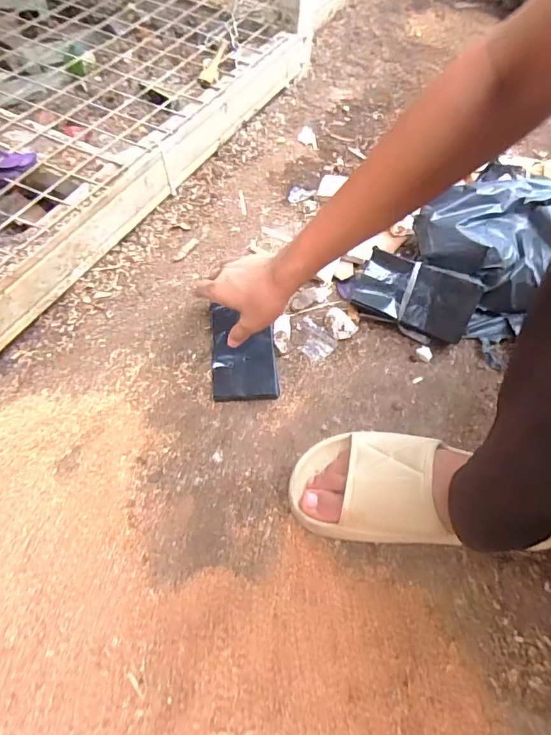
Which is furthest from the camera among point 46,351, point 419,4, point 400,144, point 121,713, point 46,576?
point 419,4

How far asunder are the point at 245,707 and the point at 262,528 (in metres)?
0.146

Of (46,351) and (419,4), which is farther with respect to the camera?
(419,4)

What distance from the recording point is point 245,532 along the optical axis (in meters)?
0.458

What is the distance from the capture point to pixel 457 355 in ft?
1.923

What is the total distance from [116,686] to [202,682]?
0.079m

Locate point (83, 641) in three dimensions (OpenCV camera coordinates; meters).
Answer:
(-0.165, 0.234, 0.386)

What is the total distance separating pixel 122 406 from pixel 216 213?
360 millimetres

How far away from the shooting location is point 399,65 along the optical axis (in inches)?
40.13

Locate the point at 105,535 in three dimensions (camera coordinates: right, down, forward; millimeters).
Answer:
(-167, 165, 441)

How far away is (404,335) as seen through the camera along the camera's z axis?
60.1cm

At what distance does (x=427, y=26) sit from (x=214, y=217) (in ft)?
2.859

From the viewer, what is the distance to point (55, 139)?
2.106ft

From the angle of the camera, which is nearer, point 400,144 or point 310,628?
point 400,144

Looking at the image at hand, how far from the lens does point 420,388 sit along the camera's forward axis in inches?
22.08

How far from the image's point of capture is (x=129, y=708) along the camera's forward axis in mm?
369

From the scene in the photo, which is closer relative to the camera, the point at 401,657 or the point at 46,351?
the point at 401,657

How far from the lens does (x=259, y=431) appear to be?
52.9cm

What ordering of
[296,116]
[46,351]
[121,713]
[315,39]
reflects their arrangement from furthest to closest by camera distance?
1. [315,39]
2. [296,116]
3. [46,351]
4. [121,713]

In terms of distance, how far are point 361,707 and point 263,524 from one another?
17.0 cm

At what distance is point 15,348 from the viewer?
563 mm

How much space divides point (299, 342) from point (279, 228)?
0.701ft

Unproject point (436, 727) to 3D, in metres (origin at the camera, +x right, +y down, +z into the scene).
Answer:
(0.125, 0.280, 0.350)
